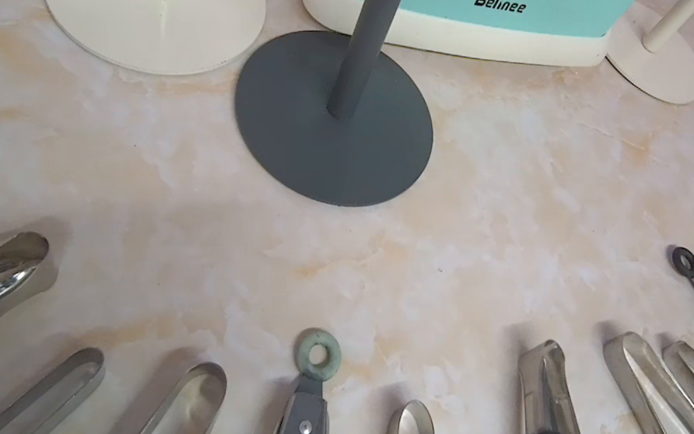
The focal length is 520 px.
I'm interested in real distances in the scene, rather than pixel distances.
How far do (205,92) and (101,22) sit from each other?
0.074 m

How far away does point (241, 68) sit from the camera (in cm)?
35.2

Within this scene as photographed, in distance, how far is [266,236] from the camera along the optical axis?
30.6 centimetres

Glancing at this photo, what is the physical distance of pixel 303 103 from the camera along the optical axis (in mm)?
350

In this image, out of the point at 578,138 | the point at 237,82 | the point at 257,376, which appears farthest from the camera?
the point at 578,138

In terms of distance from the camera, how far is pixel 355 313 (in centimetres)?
30.1

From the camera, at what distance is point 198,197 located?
0.997ft

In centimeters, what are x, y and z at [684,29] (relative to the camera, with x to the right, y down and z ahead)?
(39.5, -20.5, 56.0)

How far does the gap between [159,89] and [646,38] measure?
475mm

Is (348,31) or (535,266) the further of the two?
(348,31)

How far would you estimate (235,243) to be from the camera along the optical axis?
11.76 inches

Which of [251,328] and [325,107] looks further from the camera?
[325,107]

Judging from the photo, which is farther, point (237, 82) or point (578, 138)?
point (578, 138)

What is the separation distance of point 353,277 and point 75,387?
0.143 m

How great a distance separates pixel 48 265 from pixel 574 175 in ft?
1.170

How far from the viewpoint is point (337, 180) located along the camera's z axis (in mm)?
333

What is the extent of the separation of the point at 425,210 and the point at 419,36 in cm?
13.0

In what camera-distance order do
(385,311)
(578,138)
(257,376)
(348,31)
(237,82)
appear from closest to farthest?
(257,376) < (385,311) < (237,82) < (348,31) < (578,138)

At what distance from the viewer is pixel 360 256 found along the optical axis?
31.7 centimetres

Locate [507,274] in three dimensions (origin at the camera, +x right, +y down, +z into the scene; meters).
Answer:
(0.108, 0.035, 0.342)

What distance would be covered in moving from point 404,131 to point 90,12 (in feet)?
0.703

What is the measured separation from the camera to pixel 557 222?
375mm

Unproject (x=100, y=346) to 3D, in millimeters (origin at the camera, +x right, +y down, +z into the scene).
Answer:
(-113, 55, 259)
